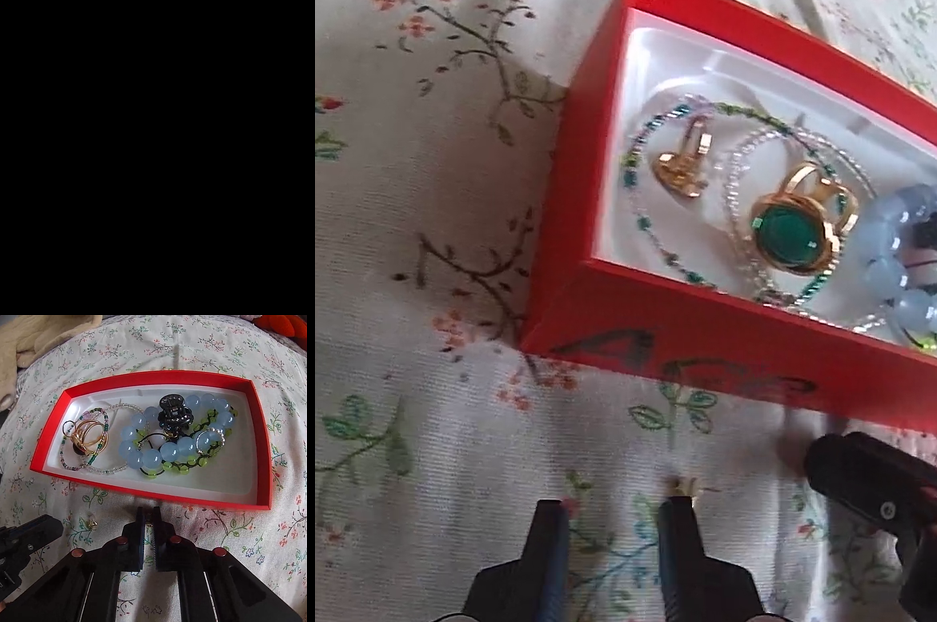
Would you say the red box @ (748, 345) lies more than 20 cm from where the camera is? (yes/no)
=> No.
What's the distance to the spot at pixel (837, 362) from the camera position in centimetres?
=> The depth is 13.4 cm.
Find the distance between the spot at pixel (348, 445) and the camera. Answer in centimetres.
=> Depth: 11.9 cm.
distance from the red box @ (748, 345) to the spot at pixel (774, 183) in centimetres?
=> Around 5.3 cm, point to point.
